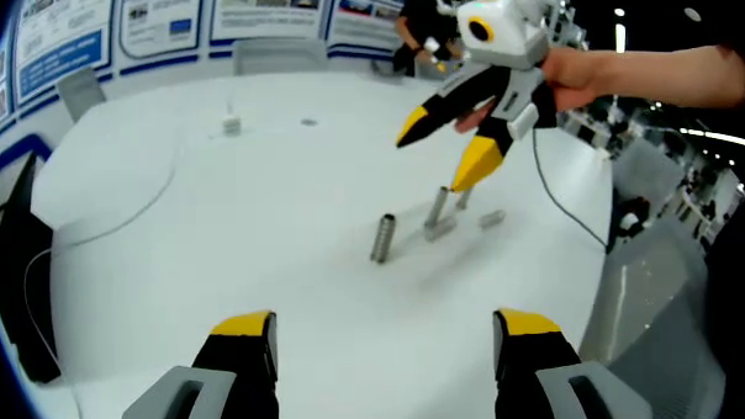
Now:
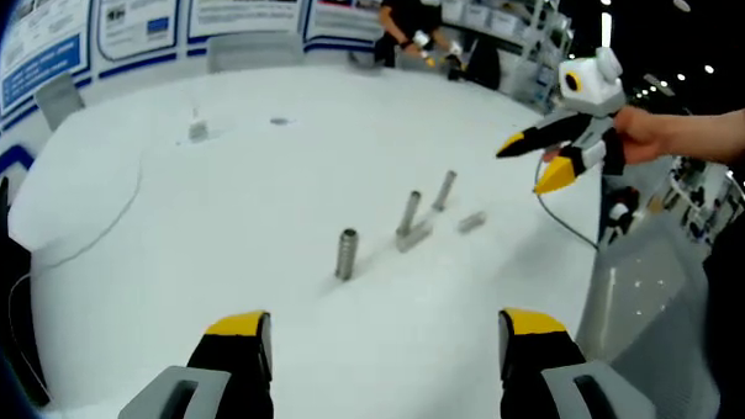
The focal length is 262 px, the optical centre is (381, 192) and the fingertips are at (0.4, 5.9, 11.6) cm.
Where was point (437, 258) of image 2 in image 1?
[461, 251]
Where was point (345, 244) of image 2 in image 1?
[384, 227]
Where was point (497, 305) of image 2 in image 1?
[500, 303]
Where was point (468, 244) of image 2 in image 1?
[488, 240]
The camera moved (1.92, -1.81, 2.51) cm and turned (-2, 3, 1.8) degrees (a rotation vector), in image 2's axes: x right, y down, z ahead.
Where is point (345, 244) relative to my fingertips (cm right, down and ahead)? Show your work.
Same point in image 1: (384, 227)
Lens distortion: small
With the camera's turn undone = (384, 227) rotated by (2, -3, -1.8) degrees = (371, 218)
Parallax in x = 371 - 345 = 26 px
Pixels from centre = 371 - 381 = -10 px
Depth = (focal length * move right - pixels from centre * move ahead) / parallax = (262 * 1.92 - (-10) * 2.51) / 26 = (503.04 - (-25.1)) / 26 = 528.14 / 26 = 20.3 cm
Right of the camera = (x - centre x) * depth / focal length = (345 - 381) * 20.3 / 262 = -2.8 cm
Down from the camera = (y - centre y) * depth / focal length = (244 - 192) * 20.3 / 262 = 4.0 cm
From the fingertips = (right, down, depth) - fingertips = (-2.8, 4.0, 20.3) - (0.4, 5.9, 11.6) = (-3.2, -1.9, 8.7) cm
Between the fingers? no
